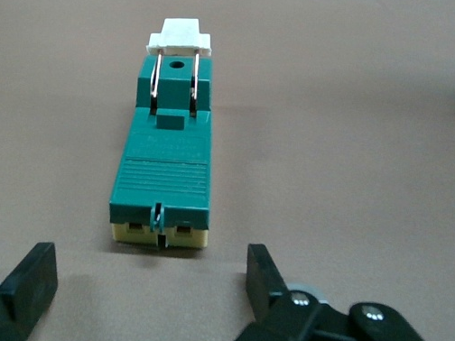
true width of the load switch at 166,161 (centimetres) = 4.3
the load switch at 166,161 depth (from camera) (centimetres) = 16.7
